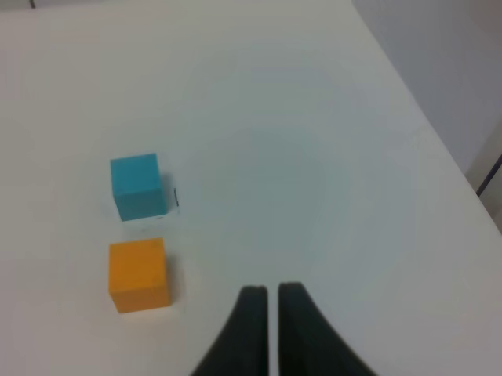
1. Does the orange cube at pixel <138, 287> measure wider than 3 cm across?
yes
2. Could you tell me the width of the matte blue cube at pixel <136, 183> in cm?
3.9
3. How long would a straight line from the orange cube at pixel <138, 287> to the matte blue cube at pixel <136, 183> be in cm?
9.5
